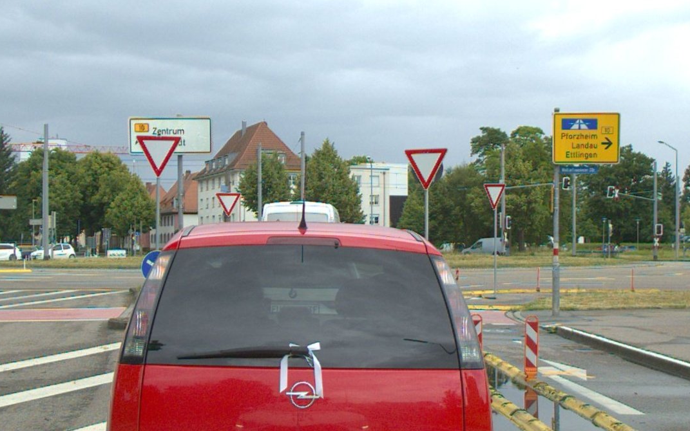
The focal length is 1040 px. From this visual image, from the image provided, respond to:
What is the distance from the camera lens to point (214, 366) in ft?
12.6

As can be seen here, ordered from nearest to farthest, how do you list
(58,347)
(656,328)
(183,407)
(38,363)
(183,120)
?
(183,407) < (38,363) < (58,347) < (656,328) < (183,120)

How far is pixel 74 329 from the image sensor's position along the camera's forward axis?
18969 millimetres

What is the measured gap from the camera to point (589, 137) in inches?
930

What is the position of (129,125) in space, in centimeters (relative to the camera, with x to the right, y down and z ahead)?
(-468, -187, 2245)

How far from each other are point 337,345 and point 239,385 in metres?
0.40

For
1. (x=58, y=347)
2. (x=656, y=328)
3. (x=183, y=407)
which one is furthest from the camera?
(x=656, y=328)

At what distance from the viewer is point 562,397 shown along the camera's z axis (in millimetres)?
10684

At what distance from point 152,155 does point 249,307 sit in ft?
50.1

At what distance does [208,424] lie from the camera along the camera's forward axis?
3859 millimetres

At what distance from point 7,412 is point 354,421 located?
6433 mm

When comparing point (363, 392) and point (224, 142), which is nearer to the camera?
point (363, 392)

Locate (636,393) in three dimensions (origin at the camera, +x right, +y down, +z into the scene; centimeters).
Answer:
(319, 186, 1143)

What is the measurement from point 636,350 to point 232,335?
12528 millimetres

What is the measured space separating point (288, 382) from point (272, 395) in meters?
0.08

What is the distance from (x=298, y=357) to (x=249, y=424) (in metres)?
0.30

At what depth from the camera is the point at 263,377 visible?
3886 mm

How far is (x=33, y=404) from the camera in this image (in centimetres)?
999

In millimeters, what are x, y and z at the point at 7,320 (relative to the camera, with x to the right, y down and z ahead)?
(-7267, 2143, 22128)

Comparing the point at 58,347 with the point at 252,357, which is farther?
the point at 58,347

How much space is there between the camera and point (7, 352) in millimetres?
15133

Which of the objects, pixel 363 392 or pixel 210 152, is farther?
pixel 210 152

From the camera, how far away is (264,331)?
3.86 metres
